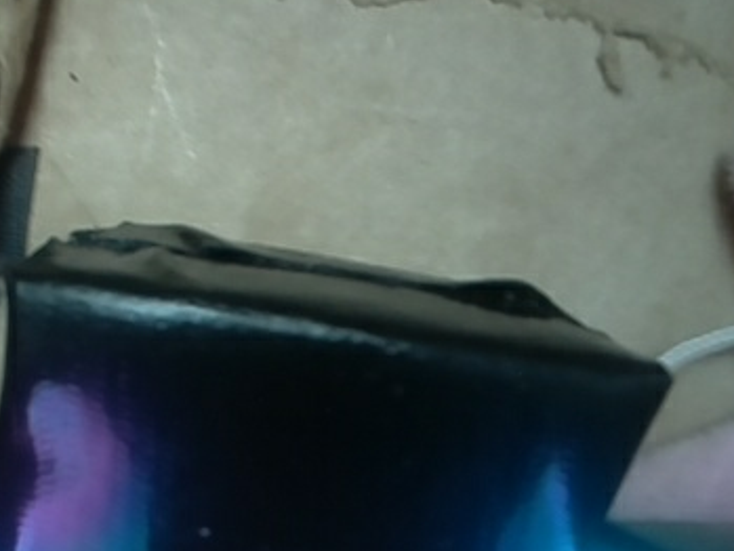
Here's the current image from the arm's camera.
> Does the brown paper seen at (440, 110) sit beyond the 7 inches mark from the camera? Write 1 for yes and 0 for no.
0
> Distance between the point at (209, 209) and the brown paper seen at (440, 110) please
Roughly is fine. Answer in a sentence.
It's about 1 inch.
> Give an estimate of the distance between the point at (600, 236) and the point at (162, 223). Roughly is fine. Answer in a sentence.
My estimate is 2 inches.
> What's the distance from my viewpoint to the point at (162, 223)? Roughly is fine. Answer in a sentence.
It's roughly 3 inches from the lens.
> Guess how far the point at (600, 236) is from the lens. Roughly is fine. Tell me briefly.
About 3 inches from the camera.
> Is the point at (583, 247) nearer than 1.4 inches to the camera or not? Write 1 for yes and 0 for no.
0
> depth of the point at (585, 110)
Roughly is fine. Tell me briefly.
Depth: 3 inches.
> How much distance separates the camera from the point at (209, 209)? Roughly is fine. Tell me briefly.
Looks like 3 inches.
